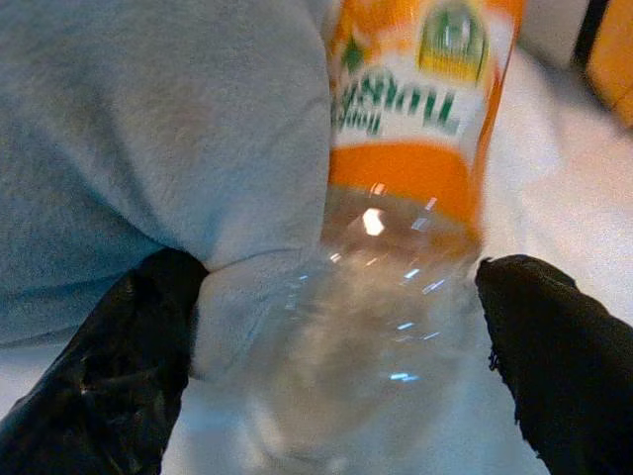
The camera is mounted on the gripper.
A string stretched from the point at (x=334, y=250) to the point at (x=244, y=104) would measure 1.5 in.
Checking the point at (x=353, y=264) against the point at (x=82, y=204), the one with less depth is the point at (x=82, y=204).
The camera is separated from the point at (x=26, y=165) by 2.7 in.
The depth of the point at (x=334, y=250) is 3.7 in.
